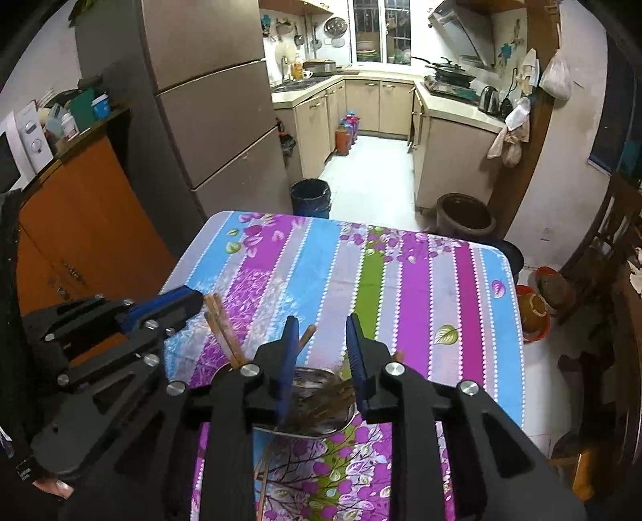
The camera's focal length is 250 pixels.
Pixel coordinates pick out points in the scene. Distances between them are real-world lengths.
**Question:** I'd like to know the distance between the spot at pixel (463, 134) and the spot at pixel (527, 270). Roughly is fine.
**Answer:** 3 feet

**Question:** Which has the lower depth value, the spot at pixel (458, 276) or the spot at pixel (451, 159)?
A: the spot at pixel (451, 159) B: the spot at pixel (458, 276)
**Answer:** B

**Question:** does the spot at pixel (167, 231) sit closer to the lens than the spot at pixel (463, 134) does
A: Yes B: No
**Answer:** A

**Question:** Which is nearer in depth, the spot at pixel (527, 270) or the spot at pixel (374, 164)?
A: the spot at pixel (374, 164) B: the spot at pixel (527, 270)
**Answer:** B

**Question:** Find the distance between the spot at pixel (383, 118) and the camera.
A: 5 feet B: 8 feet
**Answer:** B

